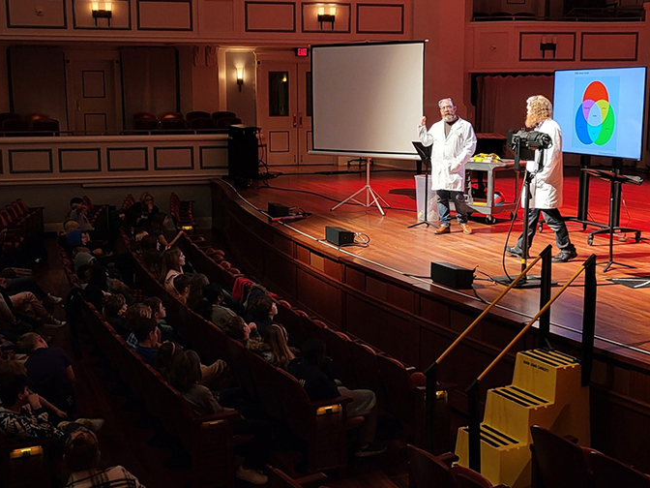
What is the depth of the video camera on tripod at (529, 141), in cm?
523.0
